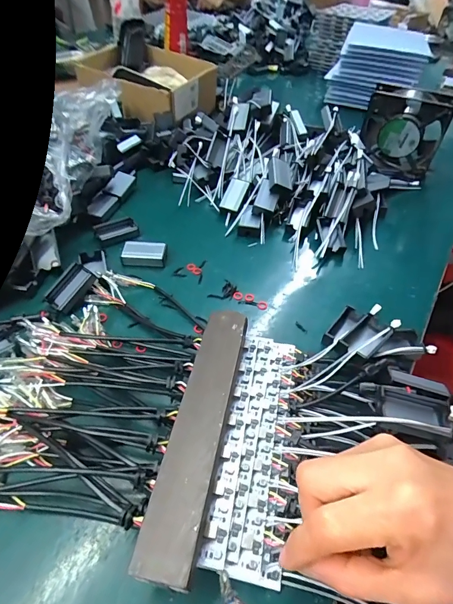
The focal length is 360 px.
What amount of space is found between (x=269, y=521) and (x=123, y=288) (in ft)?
0.887

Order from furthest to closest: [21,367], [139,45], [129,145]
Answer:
[139,45], [129,145], [21,367]

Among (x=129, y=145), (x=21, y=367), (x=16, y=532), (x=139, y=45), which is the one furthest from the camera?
(x=139, y=45)

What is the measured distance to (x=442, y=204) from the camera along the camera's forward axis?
1.852 feet

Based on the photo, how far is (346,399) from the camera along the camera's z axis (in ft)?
1.032

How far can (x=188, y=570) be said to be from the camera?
19.5 centimetres

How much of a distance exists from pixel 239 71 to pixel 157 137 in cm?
44.5

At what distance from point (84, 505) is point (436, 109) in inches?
24.77

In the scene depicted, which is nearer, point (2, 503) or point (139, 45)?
point (2, 503)

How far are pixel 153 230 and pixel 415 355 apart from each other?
33.3 cm

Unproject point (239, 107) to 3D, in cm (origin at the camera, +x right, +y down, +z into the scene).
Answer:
(1.9, -28.4, 53.1)

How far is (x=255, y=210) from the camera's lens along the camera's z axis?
47.6cm

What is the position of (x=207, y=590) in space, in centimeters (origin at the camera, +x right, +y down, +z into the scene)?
(-1.2, 18.4, 23.1)

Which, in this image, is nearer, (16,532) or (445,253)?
(16,532)

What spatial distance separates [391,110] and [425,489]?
1.850 feet

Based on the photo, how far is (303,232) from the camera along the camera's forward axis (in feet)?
1.554

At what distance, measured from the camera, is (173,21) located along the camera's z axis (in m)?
0.828

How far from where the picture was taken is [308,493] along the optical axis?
0.665ft

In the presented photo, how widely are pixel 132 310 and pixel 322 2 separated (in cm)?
131.3

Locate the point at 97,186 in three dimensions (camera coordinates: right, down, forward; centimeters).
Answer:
(-17.6, -15.7, 49.3)

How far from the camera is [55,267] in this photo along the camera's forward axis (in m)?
0.404

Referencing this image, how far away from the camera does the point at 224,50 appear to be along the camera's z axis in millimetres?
922

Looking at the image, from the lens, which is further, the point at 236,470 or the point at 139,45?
the point at 139,45
